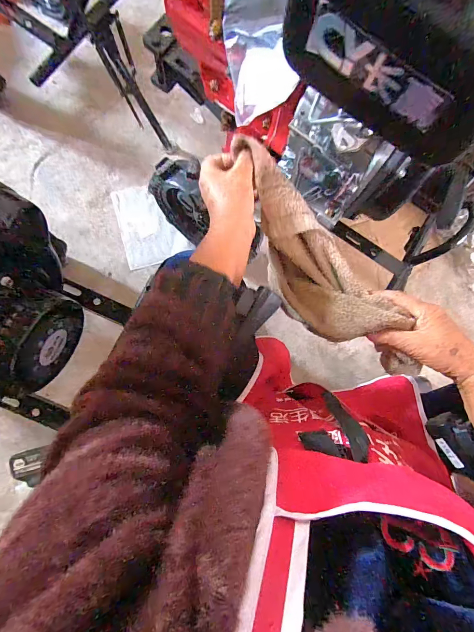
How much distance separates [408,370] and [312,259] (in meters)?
0.19

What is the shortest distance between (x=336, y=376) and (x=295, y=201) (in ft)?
2.04

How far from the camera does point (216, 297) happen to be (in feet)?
1.14

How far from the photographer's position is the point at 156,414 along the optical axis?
271 millimetres

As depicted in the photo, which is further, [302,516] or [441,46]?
[441,46]

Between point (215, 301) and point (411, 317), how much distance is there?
23.2 cm

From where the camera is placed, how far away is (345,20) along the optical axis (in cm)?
27.6

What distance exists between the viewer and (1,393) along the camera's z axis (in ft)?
1.30

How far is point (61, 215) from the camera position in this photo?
3.176 ft

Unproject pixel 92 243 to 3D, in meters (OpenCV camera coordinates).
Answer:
(-0.400, -0.196, 0.955)

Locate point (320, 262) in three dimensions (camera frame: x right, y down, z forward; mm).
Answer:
(109, -66, 413)

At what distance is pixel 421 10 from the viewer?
0.25m

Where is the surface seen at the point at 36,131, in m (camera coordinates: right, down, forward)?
(-0.579, -0.531, 1.038)

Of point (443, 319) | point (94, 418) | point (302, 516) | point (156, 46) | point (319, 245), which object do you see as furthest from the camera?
point (156, 46)

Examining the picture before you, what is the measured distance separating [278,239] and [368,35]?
19.8 cm

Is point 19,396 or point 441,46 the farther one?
point 19,396

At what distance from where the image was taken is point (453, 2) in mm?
243

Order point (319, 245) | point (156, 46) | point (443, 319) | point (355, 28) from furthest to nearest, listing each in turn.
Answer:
point (156, 46) → point (319, 245) → point (443, 319) → point (355, 28)

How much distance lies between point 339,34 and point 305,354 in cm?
70.5

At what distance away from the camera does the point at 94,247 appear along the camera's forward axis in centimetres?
95.2

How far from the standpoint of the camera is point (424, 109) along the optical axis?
0.935 ft

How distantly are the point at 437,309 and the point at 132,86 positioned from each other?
0.91 meters

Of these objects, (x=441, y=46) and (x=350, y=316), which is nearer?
(x=441, y=46)
